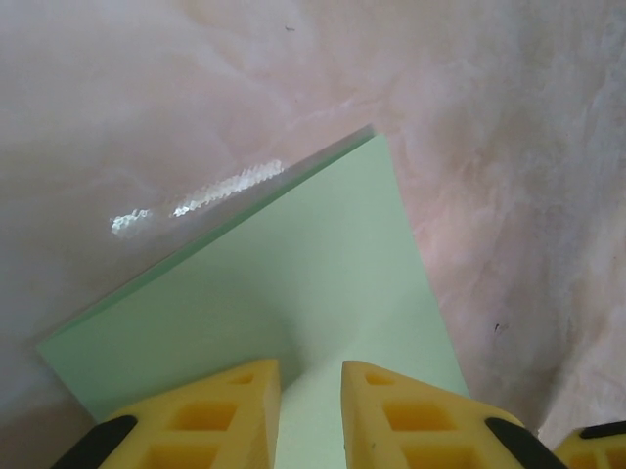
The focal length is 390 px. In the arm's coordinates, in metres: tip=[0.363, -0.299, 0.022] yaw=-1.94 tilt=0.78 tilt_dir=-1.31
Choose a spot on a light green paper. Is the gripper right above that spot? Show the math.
Light green paper: at (316, 283)
Spot straight below the gripper: (293, 370)
Offset right in the picture ≈ 0.007 m
Offset up in the picture ≈ 0.022 m
Picture right, in the arm's axes = (cos(yaw), sin(yaw)) = (cos(-1.94), sin(-1.94)) = (-0.361, -0.933)
Picture up, in the arm's axes = (-sin(yaw), cos(yaw)) = (0.933, -0.361)
Move = offset right × picture right + offset up × picture up = 0.007 × (-0.361, -0.933) + 0.022 × (0.933, -0.361) = (0.018, -0.014) m
Target = tip + move = (0.363, -0.299) + (0.018, -0.014) = (0.381, -0.313) m
Distance to move = √(0.018² + (-0.014)²) = 0.023 m
Lined up (within 0.02 m)? 0.023 ≥ 0.02, so no
